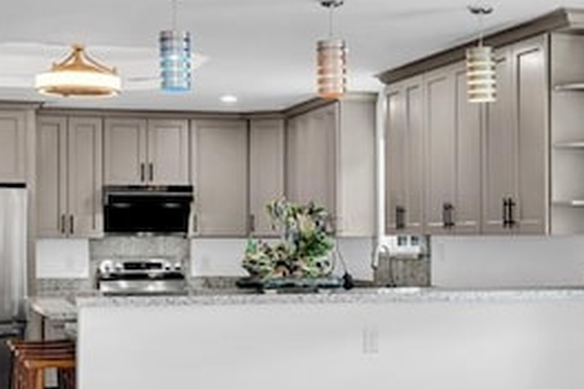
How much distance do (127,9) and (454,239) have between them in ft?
9.79

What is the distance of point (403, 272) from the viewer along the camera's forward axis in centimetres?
926

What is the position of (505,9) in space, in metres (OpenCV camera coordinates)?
(1.03, -0.89, 6.20)

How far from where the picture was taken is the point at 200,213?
1094cm

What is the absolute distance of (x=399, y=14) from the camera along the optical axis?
6329mm

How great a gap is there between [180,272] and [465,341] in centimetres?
512

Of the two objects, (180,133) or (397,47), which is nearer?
(397,47)

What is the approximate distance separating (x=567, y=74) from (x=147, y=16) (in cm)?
210

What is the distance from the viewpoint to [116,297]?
231 inches

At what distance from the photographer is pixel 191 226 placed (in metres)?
10.9

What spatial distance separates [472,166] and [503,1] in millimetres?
1409

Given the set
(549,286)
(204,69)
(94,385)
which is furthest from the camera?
(204,69)

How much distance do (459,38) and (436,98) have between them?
0.67 metres

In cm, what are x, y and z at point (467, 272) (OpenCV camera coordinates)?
(112, 50, 808)

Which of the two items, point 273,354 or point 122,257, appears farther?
point 122,257

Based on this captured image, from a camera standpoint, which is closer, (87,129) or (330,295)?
(330,295)

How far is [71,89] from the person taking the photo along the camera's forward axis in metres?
6.23

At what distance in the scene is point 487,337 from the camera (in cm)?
634

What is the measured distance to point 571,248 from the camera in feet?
22.3

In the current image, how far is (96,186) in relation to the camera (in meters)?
10.7

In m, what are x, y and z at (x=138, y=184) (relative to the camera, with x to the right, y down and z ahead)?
(-1.27, -0.08, 10.79)

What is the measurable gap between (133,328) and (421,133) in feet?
8.78

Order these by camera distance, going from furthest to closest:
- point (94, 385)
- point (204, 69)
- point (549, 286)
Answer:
point (204, 69)
point (549, 286)
point (94, 385)
